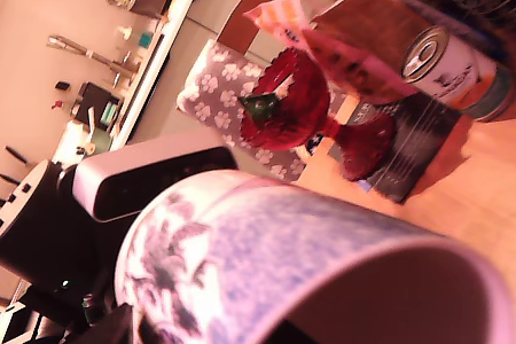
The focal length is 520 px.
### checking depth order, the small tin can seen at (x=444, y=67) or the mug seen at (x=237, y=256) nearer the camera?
Should be the mug.

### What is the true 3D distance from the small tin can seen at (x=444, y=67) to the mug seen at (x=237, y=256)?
That's roughly 427 millimeters.

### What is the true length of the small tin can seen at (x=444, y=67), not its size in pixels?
It's 100 millimeters long.

